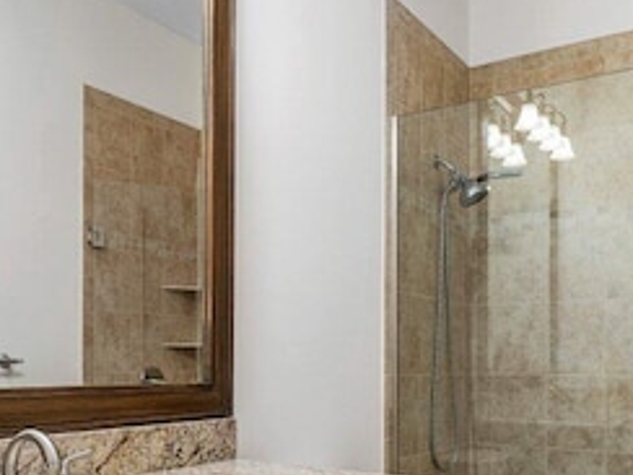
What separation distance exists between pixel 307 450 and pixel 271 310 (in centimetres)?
40

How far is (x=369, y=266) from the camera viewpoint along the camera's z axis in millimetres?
2397

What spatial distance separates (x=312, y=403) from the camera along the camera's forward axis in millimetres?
2062

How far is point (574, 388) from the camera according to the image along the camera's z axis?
2.40m

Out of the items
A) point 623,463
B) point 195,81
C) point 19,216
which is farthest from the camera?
point 623,463

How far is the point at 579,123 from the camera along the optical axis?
2441 millimetres

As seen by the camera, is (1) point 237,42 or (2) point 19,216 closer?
(2) point 19,216

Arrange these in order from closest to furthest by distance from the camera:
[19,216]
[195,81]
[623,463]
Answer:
[19,216], [195,81], [623,463]

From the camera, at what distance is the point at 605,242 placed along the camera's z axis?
239cm

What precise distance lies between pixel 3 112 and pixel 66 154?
144 millimetres

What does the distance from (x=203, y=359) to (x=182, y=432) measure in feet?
0.61

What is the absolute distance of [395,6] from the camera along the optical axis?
2646 millimetres

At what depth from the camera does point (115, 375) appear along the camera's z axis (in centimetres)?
154

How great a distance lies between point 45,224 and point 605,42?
7.32 feet

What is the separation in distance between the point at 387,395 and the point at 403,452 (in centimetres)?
20

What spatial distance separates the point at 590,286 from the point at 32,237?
1.70 meters

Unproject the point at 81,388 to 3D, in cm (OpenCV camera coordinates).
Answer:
(-46, 30, 146)

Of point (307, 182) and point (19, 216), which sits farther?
point (307, 182)

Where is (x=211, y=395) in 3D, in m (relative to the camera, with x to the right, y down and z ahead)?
(-0.25, 0.38, 1.76)

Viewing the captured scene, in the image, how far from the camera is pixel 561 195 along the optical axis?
2458 millimetres

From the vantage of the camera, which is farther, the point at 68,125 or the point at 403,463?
the point at 403,463

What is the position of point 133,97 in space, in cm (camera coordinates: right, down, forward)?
(-39, -29, 168)

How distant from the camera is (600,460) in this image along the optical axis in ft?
7.70
